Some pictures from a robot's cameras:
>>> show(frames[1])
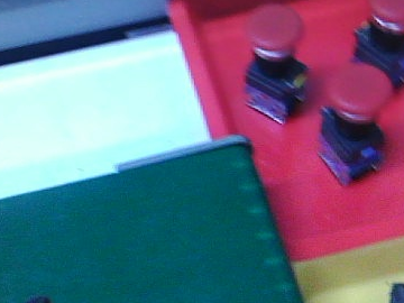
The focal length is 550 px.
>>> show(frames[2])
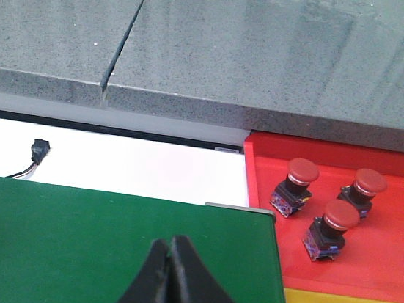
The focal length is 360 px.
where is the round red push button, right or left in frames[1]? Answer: Right
